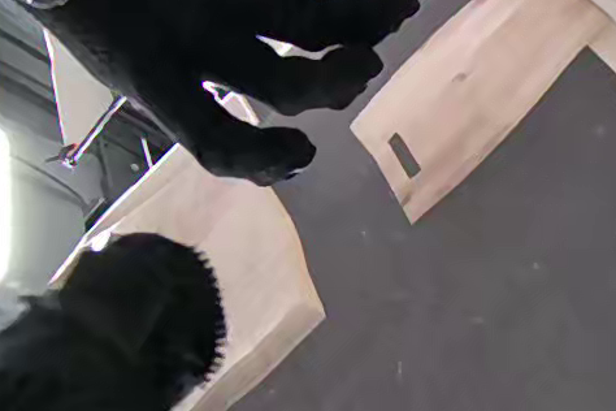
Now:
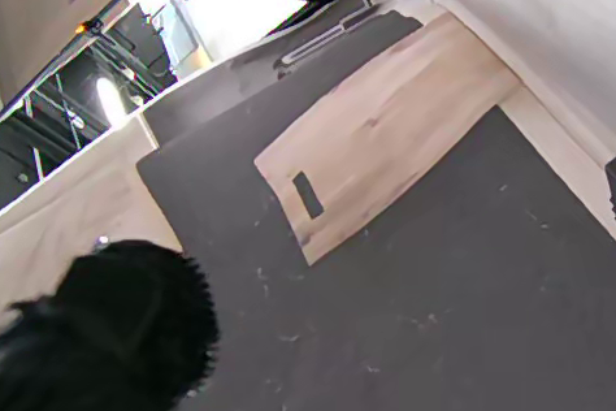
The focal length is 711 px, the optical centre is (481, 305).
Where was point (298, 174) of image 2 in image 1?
[393, 136]
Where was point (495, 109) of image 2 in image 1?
[586, 51]
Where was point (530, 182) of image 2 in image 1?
out of view
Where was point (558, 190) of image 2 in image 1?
out of view
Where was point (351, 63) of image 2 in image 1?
[435, 20]
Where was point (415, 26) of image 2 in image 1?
out of view
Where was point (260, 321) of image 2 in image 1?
[368, 282]
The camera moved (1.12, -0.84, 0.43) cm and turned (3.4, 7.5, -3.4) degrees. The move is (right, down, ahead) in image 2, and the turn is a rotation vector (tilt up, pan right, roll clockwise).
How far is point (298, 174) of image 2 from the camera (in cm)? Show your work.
Match in image 1: (393, 136)
Lens distortion: small
With the camera's turn undone = (393, 136) rotated by (-3.4, -7.5, 3.4) degrees = (307, 169)
Shift in x = 307 − 298 = 9 px, too small to triangulate
Depth by eye ≈ 90.1 cm
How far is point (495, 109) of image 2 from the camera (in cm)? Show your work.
Match in image 1: (586, 51)
Lens distortion: small
With the camera's turn undone = (586, 51) rotated by (-3.4, -7.5, 3.4) degrees = (504, 104)
Shift in x = 504 − 495 = 9 px, too small to triangulate
Depth by eye ≈ 77.8 cm
